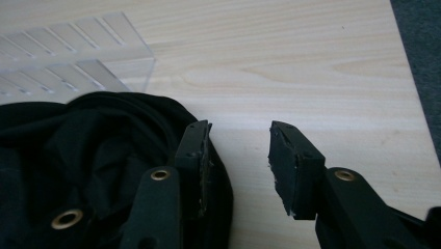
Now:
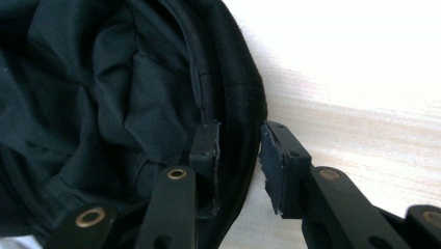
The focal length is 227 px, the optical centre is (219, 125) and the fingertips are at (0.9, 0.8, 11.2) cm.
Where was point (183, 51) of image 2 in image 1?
[165, 151]
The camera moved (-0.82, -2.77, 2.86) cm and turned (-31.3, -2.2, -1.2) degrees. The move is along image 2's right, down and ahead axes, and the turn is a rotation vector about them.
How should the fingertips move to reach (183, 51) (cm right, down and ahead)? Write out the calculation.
Match in image 1: (165, 151)
Lens distortion: small, but the parallax is too slight for a reliable depth
Estimated depth ≈ 13.1 cm
Right of the camera = (x − centre x) × depth / focal length = (183 − 219) × 13.1 / 227 = -2.1 cm
Down from the camera = (y − centre y) × depth / focal length = (51 − 125) × 13.1 / 227 = -4.3 cm
From the fingertips = (right, down, depth) − fingertips = (-2.1, -4.3, 13.1) − (0.9, 0.8, 11.2) = (-3.0, -5.1, 1.9) cm
Between the fingers? no
